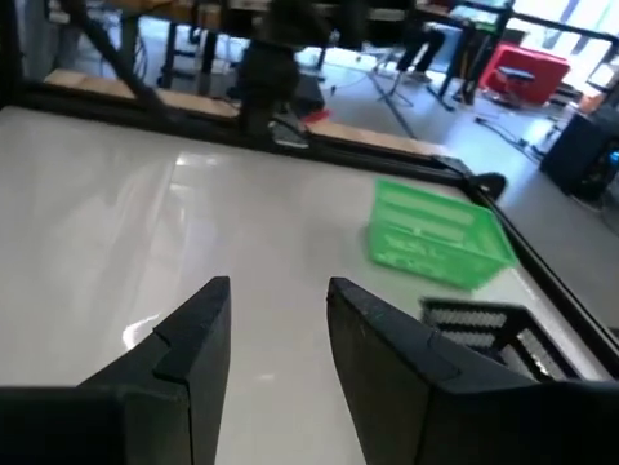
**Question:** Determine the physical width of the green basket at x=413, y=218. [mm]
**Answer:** 154 mm

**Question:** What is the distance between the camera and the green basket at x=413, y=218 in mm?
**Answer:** 538 mm

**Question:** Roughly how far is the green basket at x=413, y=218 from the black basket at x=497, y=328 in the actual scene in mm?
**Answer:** 187 mm

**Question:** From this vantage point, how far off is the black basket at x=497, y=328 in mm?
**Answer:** 385 mm

